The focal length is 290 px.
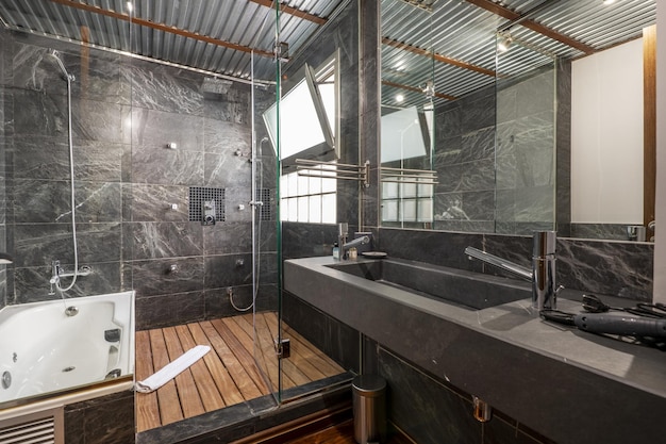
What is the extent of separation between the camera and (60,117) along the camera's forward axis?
2.30 metres

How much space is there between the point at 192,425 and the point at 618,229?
192 cm

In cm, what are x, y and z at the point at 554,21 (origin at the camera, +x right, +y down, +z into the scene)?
(80, -72, 106)

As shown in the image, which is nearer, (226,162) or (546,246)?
(546,246)

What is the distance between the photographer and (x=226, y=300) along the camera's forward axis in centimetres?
332

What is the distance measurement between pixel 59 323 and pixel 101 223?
2.61 ft

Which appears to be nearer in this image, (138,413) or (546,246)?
(546,246)

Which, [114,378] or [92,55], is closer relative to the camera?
[114,378]

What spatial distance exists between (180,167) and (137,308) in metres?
1.49

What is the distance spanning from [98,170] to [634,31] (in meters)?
3.28

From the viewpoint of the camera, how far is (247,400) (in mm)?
1684

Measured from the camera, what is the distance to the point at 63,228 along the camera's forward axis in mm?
2299

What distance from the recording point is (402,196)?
1748 millimetres

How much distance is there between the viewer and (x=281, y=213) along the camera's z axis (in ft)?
5.70

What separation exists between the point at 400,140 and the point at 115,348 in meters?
2.21

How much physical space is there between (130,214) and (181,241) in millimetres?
529

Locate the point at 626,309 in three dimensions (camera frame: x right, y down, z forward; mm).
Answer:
(671, 200, 673)

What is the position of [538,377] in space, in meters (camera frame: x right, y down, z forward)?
(0.37, 0.28, 0.52)

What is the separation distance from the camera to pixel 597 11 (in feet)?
3.11

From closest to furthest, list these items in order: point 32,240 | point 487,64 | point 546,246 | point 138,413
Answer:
point 546,246 → point 487,64 → point 138,413 → point 32,240

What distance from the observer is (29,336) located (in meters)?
2.05

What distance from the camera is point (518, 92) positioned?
1.21 m

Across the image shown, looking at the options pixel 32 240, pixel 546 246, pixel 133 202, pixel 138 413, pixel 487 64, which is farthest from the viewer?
pixel 133 202
